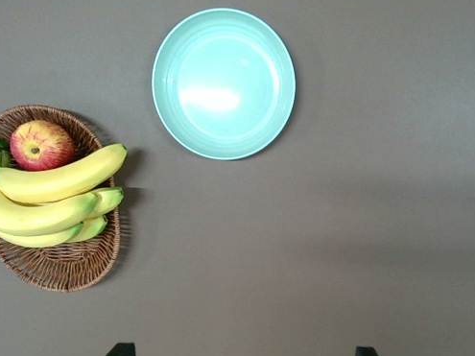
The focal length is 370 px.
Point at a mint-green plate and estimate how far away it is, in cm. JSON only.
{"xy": [223, 76], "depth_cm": 52.4}
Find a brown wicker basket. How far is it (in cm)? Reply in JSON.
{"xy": [67, 266], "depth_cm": 58.9}
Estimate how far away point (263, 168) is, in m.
0.559
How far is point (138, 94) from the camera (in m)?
0.537
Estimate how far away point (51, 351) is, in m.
0.642
